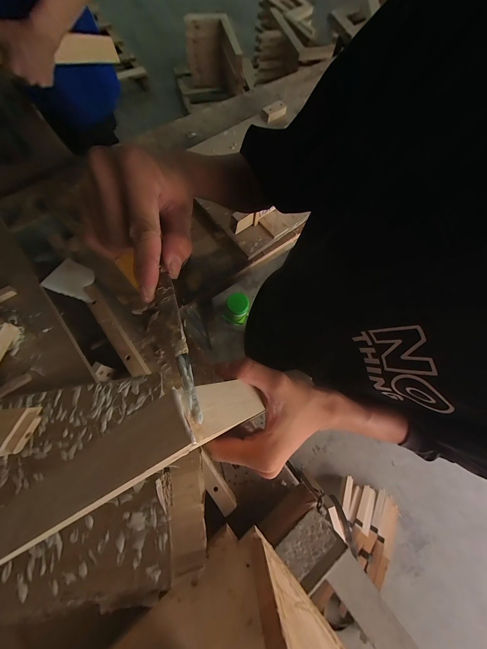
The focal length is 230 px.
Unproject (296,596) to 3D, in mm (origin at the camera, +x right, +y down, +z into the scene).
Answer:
(69, 355, 304)

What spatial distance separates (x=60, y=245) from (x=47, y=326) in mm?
264

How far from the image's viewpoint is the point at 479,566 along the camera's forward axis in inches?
48.57

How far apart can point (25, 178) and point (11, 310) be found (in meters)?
0.465

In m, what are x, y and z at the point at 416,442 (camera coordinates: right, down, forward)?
(0.212, 0.145, 0.287)

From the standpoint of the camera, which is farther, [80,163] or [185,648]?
[80,163]

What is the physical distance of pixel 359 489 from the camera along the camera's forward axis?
1185mm

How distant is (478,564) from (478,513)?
0.238 metres

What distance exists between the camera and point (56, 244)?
0.608 metres

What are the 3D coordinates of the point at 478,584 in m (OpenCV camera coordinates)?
(1.203, 1.335, 1.193)

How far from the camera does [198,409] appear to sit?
12.2 centimetres

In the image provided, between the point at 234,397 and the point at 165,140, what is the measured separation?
902 millimetres

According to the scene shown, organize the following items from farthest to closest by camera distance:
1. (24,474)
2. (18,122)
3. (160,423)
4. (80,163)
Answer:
1. (18,122)
2. (80,163)
3. (24,474)
4. (160,423)

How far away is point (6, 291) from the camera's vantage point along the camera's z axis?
476mm

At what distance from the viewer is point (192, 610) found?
319 mm

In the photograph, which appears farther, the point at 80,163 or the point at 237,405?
the point at 80,163

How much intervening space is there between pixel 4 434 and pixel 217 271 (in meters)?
0.520

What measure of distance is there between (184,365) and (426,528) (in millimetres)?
1844

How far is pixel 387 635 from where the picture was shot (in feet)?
1.617

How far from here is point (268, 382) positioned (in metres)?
0.186

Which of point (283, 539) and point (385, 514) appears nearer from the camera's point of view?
point (283, 539)

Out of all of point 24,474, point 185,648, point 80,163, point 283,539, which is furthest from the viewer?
point 80,163

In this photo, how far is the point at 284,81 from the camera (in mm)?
1006
